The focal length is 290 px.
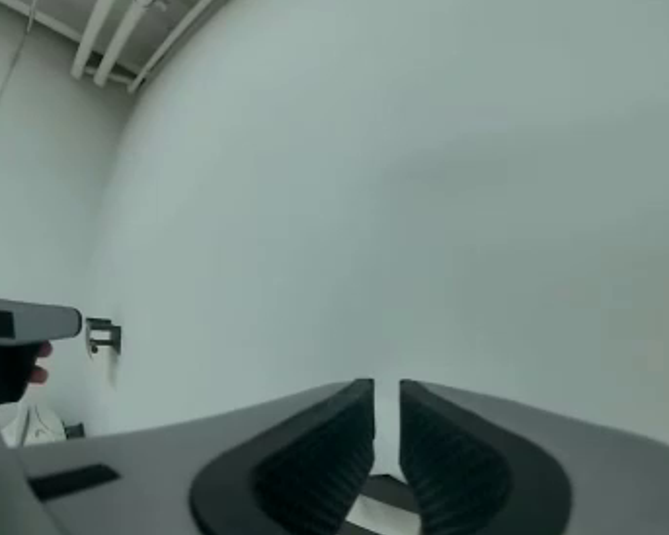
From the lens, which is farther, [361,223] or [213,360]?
[213,360]

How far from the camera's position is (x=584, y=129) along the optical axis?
0.199 m

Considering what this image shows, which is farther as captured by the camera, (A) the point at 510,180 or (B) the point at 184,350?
(B) the point at 184,350

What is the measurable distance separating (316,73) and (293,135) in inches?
5.10

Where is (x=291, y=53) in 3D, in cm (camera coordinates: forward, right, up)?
(53.7, -10.5, 44.7)

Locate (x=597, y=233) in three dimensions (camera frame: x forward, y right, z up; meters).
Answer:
(0.190, 0.223, 0.025)

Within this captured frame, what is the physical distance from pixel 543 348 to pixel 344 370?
21.3 centimetres

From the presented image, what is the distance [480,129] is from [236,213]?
1.409 feet

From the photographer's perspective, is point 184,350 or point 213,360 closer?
point 213,360

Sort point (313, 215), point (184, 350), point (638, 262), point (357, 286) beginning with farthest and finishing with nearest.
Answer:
point (184, 350)
point (313, 215)
point (357, 286)
point (638, 262)

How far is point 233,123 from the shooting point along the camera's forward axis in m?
0.625

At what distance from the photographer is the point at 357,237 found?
0.352 metres

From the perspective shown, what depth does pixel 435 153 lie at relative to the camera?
0.299 m

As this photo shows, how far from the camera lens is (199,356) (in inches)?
21.48

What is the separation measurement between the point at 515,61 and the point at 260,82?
539 mm

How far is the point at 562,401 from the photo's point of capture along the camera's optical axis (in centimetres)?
19.5

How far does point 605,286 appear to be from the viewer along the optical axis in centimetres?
18.3

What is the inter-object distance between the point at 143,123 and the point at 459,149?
163.7 centimetres

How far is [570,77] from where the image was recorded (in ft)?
0.680

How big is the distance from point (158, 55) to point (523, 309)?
2.064m

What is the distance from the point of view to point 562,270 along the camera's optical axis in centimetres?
20.8

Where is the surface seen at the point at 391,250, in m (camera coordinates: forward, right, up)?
(0.320, 0.062, 0.018)

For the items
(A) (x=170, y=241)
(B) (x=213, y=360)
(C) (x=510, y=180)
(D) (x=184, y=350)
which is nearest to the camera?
(C) (x=510, y=180)
